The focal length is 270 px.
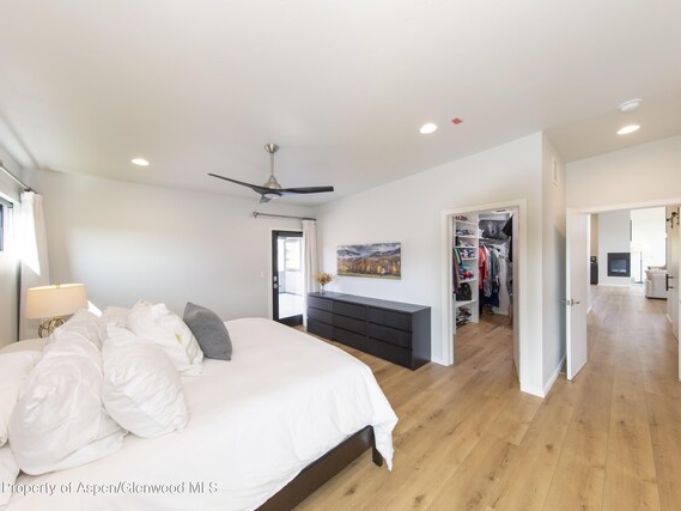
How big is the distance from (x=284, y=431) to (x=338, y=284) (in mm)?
3731

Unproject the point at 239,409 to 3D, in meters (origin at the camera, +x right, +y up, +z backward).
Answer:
(-0.49, -0.74, -1.28)

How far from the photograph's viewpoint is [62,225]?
10.6 ft

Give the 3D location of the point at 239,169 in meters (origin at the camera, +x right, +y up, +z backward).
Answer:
(-1.23, 1.05, -3.22)

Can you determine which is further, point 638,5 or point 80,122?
point 80,122

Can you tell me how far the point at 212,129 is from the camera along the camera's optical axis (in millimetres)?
2275

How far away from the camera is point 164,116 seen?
6.73 ft

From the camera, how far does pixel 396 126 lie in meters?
2.31

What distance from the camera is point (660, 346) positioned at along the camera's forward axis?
12.3ft

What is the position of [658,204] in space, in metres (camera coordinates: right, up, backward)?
(3.29, 0.54, -2.81)

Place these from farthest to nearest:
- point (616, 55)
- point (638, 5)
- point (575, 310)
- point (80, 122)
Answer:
point (575, 310)
point (80, 122)
point (616, 55)
point (638, 5)

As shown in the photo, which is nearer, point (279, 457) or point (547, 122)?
point (279, 457)

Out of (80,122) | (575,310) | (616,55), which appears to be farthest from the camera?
(575,310)

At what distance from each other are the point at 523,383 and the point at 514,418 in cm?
56

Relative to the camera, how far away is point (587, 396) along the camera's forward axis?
2.58 m

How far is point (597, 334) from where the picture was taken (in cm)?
438

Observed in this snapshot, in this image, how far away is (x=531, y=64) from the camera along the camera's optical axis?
1586 mm

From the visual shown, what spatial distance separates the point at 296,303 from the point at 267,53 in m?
4.49

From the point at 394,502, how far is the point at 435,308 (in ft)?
7.47

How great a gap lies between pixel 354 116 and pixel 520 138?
1717 mm

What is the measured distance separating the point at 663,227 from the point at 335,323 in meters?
11.0

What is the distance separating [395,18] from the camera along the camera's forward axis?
127 centimetres

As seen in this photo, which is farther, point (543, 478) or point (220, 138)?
point (220, 138)
